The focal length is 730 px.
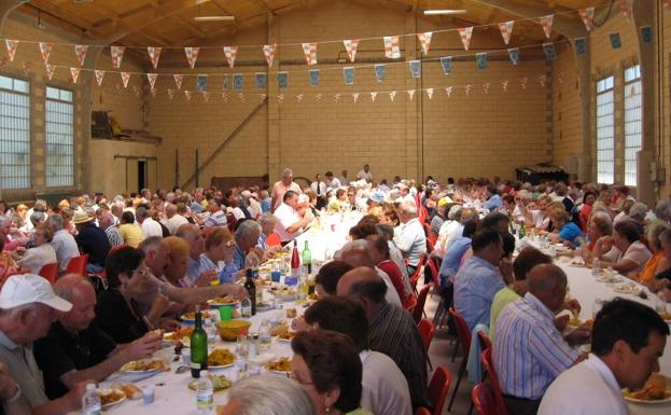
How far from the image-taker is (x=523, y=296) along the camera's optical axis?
4.17m

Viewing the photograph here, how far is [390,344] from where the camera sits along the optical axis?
3.50 meters

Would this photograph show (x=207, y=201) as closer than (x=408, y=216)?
No

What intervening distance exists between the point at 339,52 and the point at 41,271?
1600 centimetres

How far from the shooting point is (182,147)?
2242 centimetres

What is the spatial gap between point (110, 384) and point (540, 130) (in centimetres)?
1965

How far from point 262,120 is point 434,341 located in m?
15.6

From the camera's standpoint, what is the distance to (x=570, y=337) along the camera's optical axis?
4027mm

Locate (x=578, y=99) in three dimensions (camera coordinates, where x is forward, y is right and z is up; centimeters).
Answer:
(1820, 610, 270)

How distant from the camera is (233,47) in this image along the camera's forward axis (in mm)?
16734

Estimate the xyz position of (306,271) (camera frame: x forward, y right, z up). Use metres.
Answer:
(6.53, -0.26, -0.57)

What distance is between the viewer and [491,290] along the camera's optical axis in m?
4.95

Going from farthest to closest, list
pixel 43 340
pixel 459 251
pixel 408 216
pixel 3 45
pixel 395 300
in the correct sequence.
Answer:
pixel 3 45 → pixel 408 216 → pixel 459 251 → pixel 395 300 → pixel 43 340

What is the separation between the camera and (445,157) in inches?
859

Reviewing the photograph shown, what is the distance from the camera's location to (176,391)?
3.18 m

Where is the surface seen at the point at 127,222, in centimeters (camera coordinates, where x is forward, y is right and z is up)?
(958, -274, -20)

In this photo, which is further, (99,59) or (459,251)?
(99,59)

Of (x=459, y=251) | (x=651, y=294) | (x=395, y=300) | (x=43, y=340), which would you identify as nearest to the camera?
(x=43, y=340)

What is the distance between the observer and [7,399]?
2592mm

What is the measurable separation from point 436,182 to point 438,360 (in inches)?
592

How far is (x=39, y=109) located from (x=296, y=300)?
1200cm

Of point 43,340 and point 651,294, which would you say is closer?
point 43,340

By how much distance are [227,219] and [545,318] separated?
8700 mm
